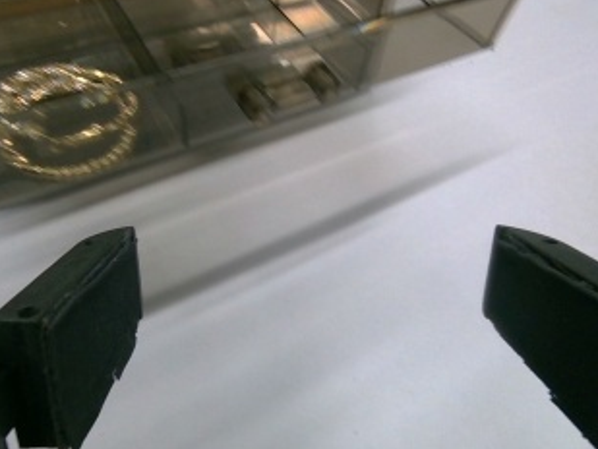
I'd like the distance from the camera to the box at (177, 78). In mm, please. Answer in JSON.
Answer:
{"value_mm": 116}
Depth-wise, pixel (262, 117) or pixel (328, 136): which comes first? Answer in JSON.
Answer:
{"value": "pixel (262, 117)"}
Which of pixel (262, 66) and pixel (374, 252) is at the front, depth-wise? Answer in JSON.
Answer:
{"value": "pixel (262, 66)"}
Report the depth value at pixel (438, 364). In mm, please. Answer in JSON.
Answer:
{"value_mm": 176}
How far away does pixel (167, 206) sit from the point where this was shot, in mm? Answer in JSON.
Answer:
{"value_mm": 209}
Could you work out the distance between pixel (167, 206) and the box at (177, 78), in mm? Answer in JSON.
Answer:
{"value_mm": 104}
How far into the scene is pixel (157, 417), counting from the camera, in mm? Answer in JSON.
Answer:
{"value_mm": 151}
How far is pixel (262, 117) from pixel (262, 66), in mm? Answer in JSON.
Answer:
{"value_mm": 15}
